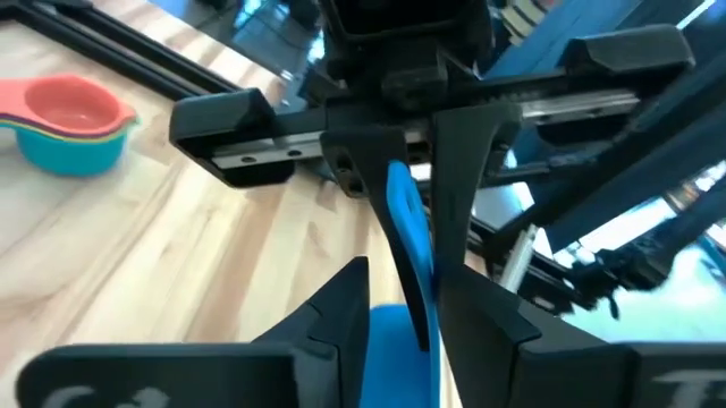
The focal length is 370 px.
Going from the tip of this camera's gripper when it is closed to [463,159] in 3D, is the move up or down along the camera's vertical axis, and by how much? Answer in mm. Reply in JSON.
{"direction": "up", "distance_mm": 36}

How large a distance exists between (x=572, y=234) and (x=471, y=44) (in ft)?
2.176

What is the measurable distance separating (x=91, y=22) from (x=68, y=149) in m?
0.234

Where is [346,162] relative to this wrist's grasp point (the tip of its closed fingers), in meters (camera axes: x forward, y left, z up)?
(0.030, 0.018, 0.036)

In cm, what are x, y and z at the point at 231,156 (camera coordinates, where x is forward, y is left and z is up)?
(14.9, 5.5, 2.1)

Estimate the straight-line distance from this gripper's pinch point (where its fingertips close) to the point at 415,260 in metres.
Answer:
0.011

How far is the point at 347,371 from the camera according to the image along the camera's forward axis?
0.064 meters

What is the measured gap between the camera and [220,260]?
0.381 meters

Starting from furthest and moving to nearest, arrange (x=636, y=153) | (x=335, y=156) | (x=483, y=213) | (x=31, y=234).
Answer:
1. (x=483, y=213)
2. (x=636, y=153)
3. (x=31, y=234)
4. (x=335, y=156)

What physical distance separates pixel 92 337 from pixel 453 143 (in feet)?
1.017

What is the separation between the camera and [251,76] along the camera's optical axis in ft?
1.894

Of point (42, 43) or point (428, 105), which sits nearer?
point (428, 105)

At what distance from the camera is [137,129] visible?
1.353ft

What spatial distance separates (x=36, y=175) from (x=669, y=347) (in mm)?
434

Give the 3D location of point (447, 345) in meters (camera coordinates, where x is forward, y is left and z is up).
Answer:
(0.093, -0.020, -0.035)

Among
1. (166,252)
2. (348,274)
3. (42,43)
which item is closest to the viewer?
(348,274)

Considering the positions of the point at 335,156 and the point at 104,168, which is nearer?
the point at 335,156

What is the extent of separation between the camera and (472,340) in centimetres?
7.6

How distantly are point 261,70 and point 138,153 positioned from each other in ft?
0.908

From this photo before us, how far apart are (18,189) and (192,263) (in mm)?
151

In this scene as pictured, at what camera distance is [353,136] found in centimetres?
13.1

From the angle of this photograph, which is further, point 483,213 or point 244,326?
point 483,213

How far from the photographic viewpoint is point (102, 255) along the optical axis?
0.317m

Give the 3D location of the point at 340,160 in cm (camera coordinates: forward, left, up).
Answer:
(13.9, 1.0, 1.8)

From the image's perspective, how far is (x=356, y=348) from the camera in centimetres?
7.4

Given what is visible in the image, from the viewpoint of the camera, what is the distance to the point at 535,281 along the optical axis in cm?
69.3

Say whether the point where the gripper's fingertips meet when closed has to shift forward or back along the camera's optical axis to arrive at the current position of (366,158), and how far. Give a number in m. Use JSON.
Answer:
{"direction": "forward", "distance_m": 0.023}
